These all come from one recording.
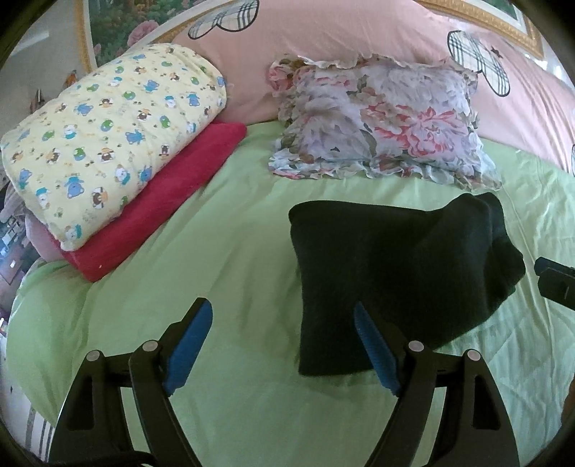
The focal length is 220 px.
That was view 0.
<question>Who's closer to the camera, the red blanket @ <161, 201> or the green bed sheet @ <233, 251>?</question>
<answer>the green bed sheet</answer>
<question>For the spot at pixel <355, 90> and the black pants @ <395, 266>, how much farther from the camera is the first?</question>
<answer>6.5 inches</answer>
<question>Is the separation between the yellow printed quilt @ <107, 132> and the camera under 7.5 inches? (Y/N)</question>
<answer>N</answer>
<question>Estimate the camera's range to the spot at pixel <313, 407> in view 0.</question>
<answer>5.6 inches</answer>
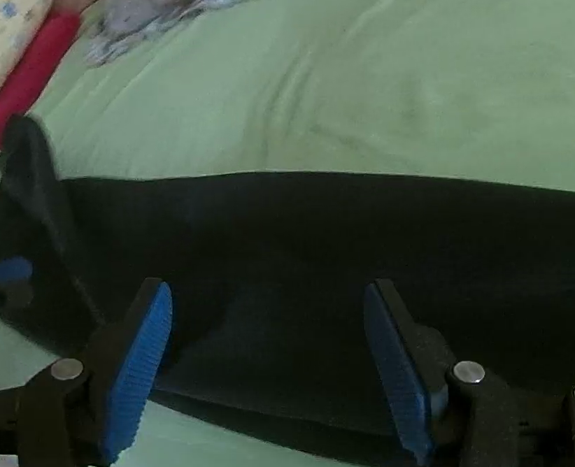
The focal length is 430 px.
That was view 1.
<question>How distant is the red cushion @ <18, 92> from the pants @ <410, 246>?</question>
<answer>29.6 inches</answer>
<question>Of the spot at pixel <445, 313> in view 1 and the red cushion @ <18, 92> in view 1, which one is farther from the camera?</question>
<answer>the red cushion @ <18, 92> in view 1</answer>
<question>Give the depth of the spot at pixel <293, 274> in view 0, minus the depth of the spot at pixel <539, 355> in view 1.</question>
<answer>4.1 inches</answer>
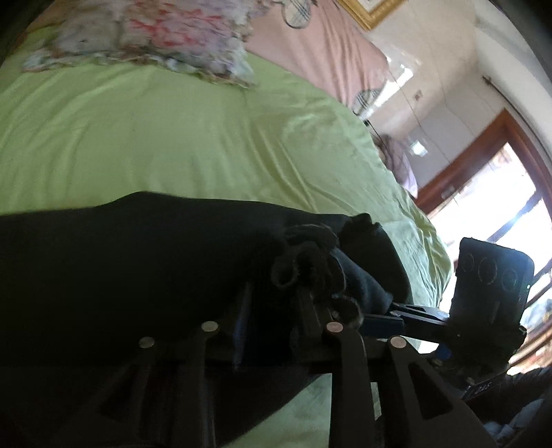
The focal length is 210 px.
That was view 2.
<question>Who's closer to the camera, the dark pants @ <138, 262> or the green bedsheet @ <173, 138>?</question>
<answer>the dark pants</answer>
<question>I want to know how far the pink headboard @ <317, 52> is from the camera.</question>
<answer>18.2 inches</answer>
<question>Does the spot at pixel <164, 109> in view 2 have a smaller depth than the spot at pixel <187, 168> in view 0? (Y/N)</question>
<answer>Y</answer>
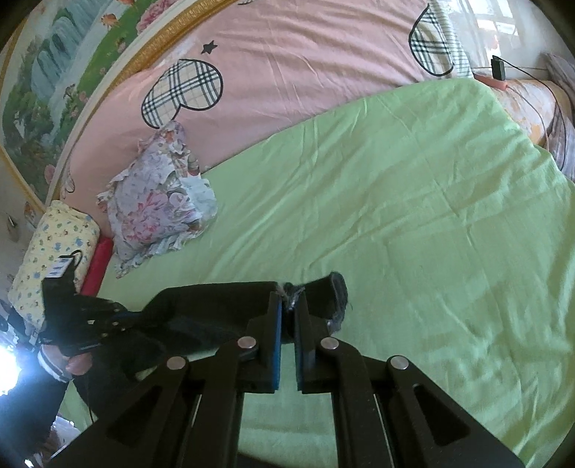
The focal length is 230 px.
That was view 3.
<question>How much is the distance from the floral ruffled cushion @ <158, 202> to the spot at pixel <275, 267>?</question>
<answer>13.6 inches</answer>
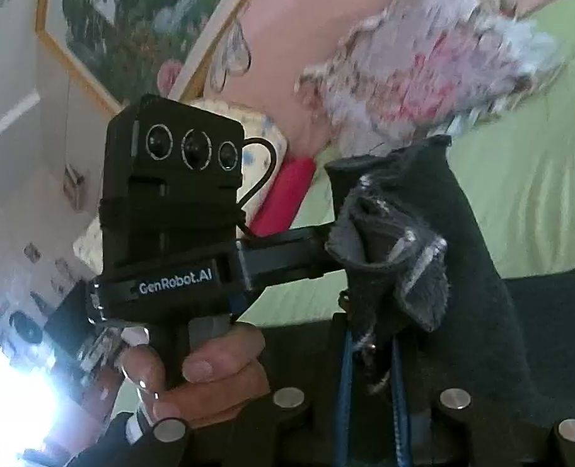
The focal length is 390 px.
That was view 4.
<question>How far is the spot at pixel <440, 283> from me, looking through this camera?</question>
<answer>4.3 inches</answer>
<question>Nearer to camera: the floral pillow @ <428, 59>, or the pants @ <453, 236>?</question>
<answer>the pants</answer>
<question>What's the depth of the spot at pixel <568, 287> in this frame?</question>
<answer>7.3 inches</answer>
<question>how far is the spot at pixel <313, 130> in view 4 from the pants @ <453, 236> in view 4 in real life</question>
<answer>30.3 inches</answer>
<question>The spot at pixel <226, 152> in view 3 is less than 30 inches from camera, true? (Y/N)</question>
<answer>Y</answer>
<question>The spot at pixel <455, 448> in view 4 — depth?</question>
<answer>2.5 inches</answer>
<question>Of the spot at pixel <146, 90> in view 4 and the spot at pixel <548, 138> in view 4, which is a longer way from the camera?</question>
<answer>the spot at pixel <146, 90> in view 4</answer>
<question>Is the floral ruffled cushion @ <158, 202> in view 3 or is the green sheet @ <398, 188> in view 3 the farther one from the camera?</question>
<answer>the floral ruffled cushion</answer>
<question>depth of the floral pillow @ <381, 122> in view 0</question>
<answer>12.3 inches</answer>
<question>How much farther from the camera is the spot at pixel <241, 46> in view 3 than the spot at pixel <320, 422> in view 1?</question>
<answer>7.4 inches</answer>
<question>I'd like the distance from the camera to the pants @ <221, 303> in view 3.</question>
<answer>7.3 inches</answer>
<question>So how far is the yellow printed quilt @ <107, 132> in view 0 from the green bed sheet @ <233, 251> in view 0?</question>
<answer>12.0 inches</answer>
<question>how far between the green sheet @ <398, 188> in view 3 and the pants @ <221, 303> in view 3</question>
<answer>9.4 inches</answer>
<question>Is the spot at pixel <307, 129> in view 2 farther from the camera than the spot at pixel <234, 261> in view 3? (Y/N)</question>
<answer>Y</answer>
